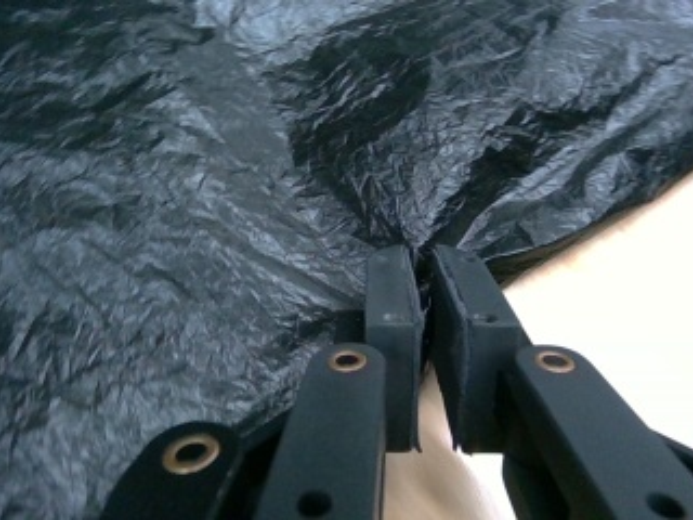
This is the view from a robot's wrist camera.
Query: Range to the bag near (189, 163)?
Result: 12.8 centimeters.
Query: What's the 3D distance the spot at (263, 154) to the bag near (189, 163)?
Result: 2.0 centimeters.
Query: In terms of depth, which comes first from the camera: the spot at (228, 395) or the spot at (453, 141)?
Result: The spot at (228, 395).
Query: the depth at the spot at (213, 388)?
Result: 9.9 centimeters.
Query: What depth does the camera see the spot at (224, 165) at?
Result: 12.6 centimeters.
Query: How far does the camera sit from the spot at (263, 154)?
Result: 12.7 centimeters.
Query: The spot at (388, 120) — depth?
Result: 12.5 centimeters.
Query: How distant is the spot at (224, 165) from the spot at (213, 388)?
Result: 5.8 centimeters.
